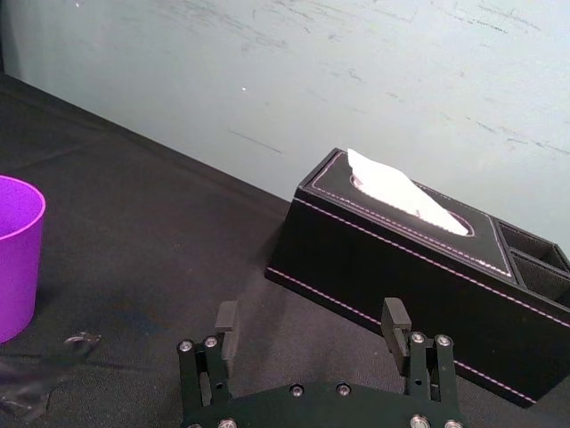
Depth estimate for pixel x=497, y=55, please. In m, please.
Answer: 0.510 metres
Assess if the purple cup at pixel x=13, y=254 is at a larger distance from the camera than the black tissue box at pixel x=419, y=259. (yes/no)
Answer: no
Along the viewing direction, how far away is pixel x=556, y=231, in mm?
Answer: 587 millimetres
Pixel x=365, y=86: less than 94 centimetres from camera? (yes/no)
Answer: yes
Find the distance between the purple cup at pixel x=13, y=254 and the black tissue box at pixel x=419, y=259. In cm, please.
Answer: 24.4 centimetres
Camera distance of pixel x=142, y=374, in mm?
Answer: 209 millimetres
